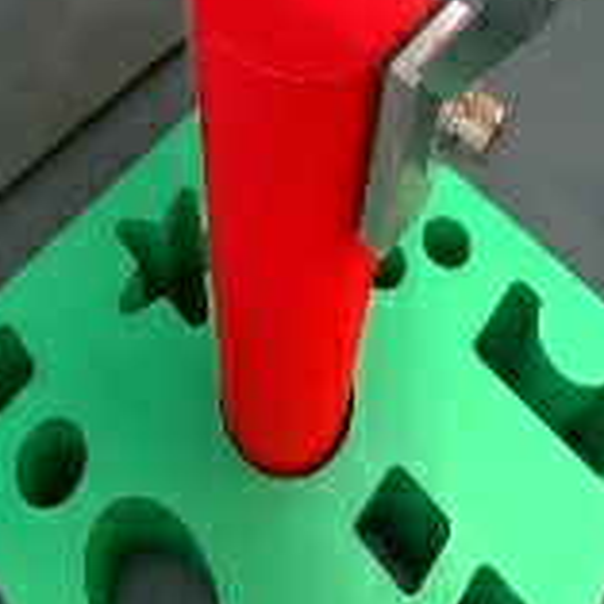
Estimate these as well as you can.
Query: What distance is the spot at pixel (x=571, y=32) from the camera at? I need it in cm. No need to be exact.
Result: 41 cm
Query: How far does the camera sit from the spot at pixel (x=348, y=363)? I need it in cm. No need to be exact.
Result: 19 cm
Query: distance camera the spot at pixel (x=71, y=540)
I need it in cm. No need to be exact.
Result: 21 cm
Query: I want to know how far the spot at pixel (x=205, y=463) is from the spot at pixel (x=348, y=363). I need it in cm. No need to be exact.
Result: 7 cm
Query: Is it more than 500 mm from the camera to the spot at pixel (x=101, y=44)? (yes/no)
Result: no
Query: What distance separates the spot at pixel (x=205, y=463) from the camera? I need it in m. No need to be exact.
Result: 0.22 m
